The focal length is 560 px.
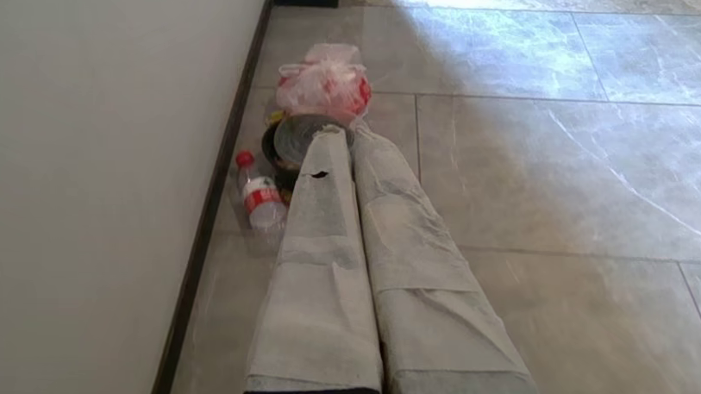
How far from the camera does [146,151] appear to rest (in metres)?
0.660

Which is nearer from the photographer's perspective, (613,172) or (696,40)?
(613,172)

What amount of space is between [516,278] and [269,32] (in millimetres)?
851

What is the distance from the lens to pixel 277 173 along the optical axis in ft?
3.287

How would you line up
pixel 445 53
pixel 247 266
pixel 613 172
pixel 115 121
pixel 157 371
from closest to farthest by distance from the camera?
pixel 115 121
pixel 157 371
pixel 247 266
pixel 613 172
pixel 445 53

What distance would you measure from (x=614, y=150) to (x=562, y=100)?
6.44 inches

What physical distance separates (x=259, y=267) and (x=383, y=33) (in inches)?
29.43

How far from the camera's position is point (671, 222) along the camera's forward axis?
3.318 ft

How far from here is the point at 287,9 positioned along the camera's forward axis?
1.463m

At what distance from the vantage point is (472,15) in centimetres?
146.0

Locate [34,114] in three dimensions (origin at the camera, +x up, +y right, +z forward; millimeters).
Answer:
(65, -247, 415)

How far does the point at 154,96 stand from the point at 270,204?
1.022 ft

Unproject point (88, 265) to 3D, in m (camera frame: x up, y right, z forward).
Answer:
(-0.067, -0.255, 0.526)

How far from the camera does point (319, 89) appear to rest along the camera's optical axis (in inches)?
42.35

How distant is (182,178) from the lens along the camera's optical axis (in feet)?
2.662

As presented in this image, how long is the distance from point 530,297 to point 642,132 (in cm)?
49.6

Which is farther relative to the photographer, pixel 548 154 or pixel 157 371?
pixel 548 154

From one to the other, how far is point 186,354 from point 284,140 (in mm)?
400

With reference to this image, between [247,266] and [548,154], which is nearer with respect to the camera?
[247,266]

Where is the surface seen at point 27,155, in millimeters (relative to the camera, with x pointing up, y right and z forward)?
(32, -250, 412)

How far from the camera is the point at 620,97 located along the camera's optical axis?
124.2 cm

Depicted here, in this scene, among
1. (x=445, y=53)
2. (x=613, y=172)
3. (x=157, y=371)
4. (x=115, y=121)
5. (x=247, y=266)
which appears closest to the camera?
(x=115, y=121)

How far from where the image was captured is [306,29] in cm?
139.4
